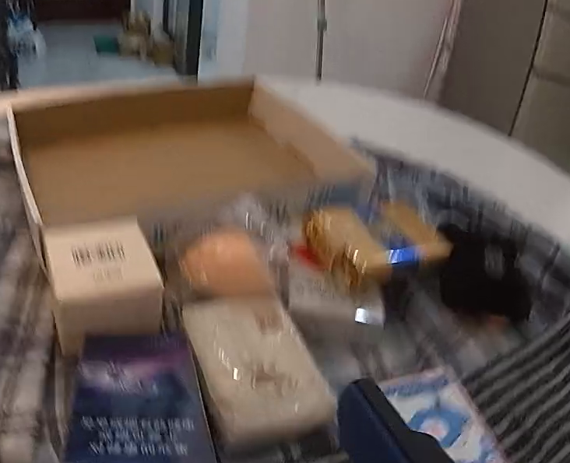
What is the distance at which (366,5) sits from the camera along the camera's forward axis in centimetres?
166.1

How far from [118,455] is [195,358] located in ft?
0.273

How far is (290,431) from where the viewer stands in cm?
19.8

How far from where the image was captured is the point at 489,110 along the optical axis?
180.2cm

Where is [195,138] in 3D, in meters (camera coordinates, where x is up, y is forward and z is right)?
(0.084, 0.420, -0.078)

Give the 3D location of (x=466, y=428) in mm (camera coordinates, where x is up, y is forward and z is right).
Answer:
(-78, 178, 80)

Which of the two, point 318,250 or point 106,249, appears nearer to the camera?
point 106,249

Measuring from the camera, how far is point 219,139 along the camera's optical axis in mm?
427

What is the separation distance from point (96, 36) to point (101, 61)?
518 millimetres

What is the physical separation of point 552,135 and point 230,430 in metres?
1.823

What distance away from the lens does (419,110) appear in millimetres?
670

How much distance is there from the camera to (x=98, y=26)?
11.960 ft

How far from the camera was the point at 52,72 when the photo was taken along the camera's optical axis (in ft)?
8.735

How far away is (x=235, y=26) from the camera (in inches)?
64.68

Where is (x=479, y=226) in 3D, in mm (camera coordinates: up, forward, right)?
(5, 386, 168)

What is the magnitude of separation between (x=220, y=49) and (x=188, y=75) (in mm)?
951

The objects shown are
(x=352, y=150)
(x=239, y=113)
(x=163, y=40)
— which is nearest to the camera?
(x=352, y=150)

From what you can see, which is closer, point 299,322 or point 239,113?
point 299,322

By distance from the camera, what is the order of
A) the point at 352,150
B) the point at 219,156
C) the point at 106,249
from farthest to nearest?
the point at 219,156
the point at 352,150
the point at 106,249

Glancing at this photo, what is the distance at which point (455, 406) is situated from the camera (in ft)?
0.626

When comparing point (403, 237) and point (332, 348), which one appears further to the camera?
point (403, 237)

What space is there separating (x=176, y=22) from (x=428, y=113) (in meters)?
2.563

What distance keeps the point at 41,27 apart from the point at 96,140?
3.956 metres
